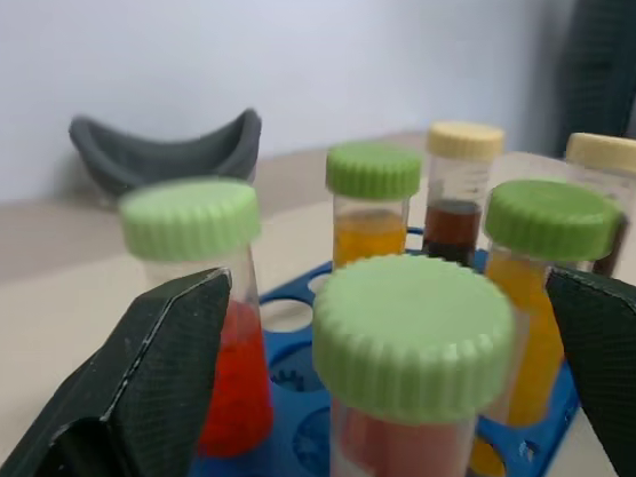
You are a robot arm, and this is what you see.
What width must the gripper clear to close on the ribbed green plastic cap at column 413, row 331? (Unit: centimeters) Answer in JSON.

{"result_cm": 3.3}

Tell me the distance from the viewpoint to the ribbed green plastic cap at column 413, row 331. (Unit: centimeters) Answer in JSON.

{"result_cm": 7.5}

